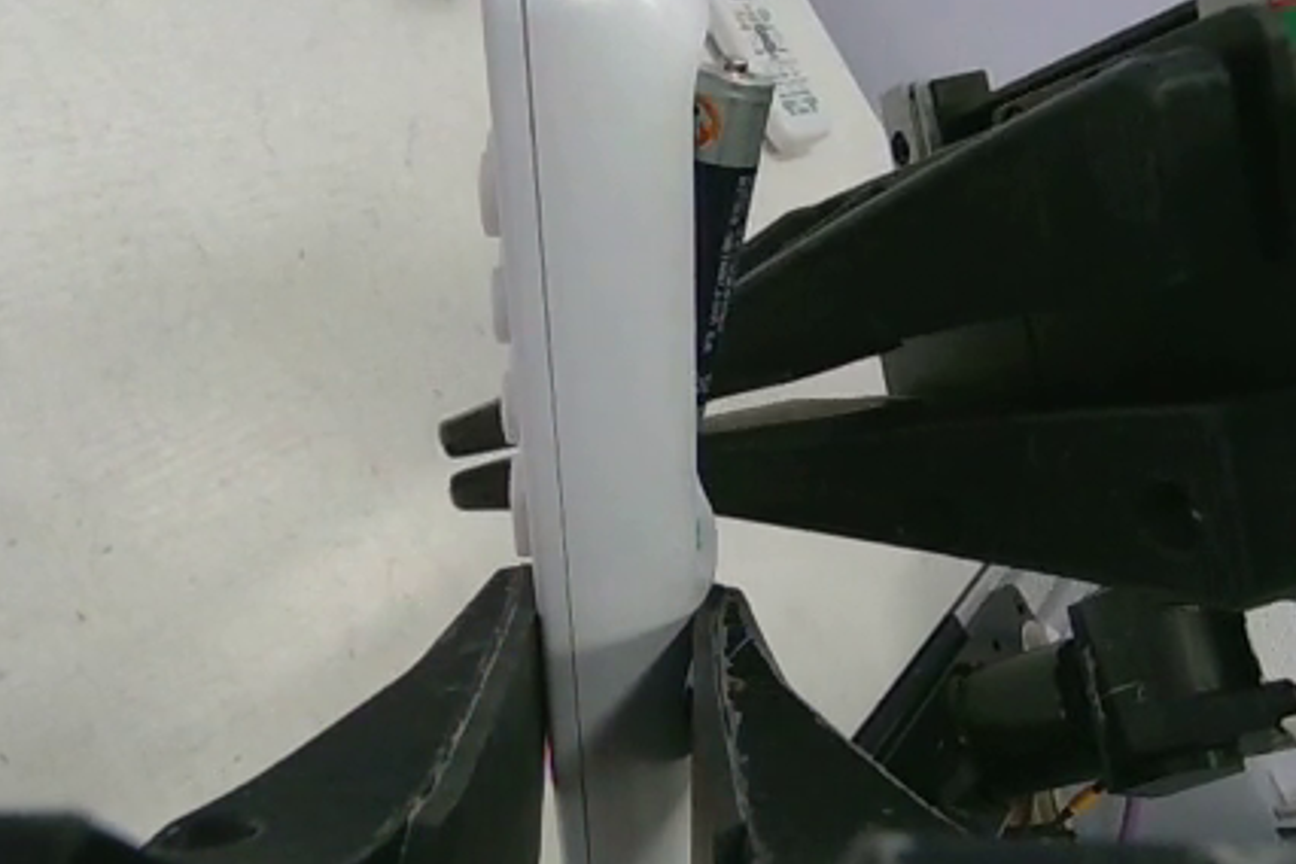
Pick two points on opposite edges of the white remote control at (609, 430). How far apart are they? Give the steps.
Real size ~ 1.9 cm
Edge pixels: (507, 434), (696, 427)
Size in pixels = sqrt((696 - 507)**2 + (434 - 427)**2) = 189 px
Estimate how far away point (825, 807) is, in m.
0.080
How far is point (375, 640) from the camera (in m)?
0.363
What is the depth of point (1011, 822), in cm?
55.3
